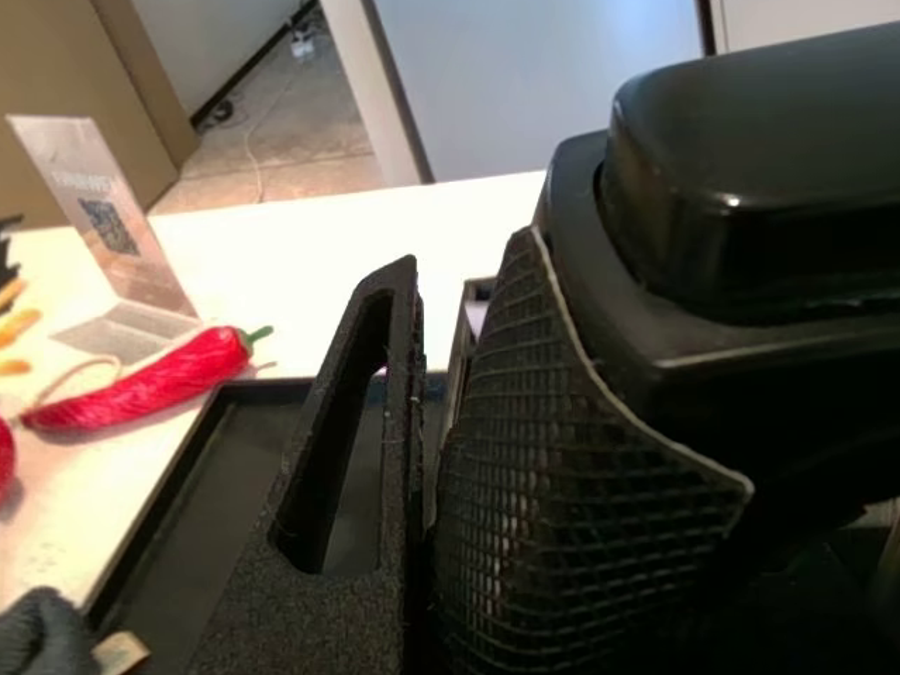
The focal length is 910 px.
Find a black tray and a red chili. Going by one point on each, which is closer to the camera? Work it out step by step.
Black tray: pixel (161, 586), depth ≈ 43.9 cm
Red chili: pixel (210, 358), depth ≈ 55.1 cm
Compare the depths: 43.9 < 55.1
Closer to the camera: black tray
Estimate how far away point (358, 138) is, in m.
2.954
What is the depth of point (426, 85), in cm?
197.2
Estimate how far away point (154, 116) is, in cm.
306.2
